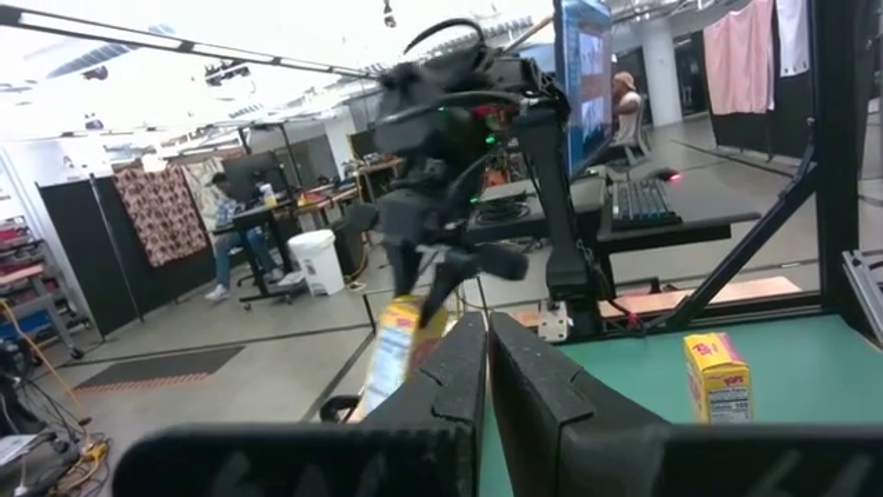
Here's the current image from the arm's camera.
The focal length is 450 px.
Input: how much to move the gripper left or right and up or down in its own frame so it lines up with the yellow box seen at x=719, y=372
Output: right 0.253 m, then down 0.198 m
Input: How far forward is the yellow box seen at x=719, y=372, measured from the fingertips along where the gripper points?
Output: 0.266 m
